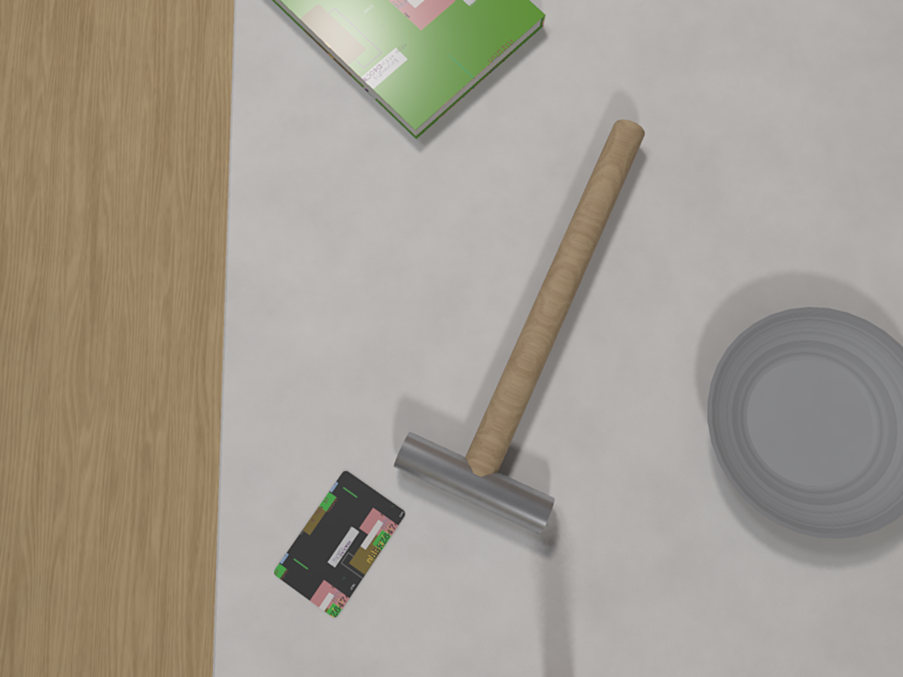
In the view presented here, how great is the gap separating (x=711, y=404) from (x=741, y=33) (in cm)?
30.8

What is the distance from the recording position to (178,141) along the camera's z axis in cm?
137.8

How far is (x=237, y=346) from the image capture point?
0.559m

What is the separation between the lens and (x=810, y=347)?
21.74 inches

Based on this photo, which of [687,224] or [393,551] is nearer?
[393,551]

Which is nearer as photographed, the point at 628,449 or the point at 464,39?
the point at 628,449

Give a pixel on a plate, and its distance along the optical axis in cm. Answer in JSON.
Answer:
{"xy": [813, 421], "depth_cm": 54.6}

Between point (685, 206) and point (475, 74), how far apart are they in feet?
0.625

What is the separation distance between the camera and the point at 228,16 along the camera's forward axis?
1.430 meters

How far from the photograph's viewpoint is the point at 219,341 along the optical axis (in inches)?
51.30

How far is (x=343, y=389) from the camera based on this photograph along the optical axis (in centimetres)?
55.3

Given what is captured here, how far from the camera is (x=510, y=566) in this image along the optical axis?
0.528 meters

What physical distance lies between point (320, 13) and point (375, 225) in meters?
0.176

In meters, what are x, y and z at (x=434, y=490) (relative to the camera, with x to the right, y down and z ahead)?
(-0.012, 0.108, 0.538)

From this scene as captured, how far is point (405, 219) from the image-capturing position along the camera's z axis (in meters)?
0.580

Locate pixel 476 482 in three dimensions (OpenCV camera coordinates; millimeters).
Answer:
(17, 97, 514)

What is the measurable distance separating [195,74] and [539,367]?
1141 mm

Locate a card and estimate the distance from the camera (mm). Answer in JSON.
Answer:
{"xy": [339, 544], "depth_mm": 530}
